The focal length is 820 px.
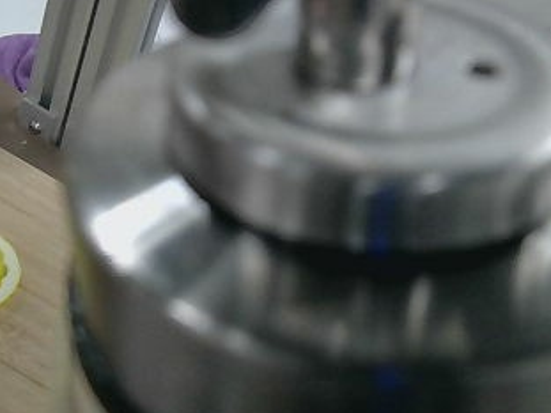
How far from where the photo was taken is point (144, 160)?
9.85 inches

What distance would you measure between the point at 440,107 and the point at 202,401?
0.107 meters

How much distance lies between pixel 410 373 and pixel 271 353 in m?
0.035

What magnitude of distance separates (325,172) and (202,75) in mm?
51

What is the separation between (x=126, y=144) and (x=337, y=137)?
7.7 centimetres

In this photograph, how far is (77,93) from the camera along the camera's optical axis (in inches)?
19.89

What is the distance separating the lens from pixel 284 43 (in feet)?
0.770

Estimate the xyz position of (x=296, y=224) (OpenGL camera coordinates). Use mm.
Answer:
(6, -5, -218)

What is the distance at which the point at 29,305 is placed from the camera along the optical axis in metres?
0.418

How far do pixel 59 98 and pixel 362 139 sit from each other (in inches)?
13.18

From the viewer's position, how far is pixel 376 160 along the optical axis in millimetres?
219

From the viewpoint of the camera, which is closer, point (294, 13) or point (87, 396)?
point (294, 13)

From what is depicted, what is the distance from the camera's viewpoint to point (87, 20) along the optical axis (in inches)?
18.74

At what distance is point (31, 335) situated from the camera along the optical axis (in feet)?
1.330

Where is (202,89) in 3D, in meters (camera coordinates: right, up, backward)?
(-0.021, 0.034, -0.235)

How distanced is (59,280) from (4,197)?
0.219 ft

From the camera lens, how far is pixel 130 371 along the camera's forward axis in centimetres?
22.5

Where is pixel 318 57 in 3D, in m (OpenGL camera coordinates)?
(0.011, 0.040, -0.218)

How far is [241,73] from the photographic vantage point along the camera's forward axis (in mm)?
234
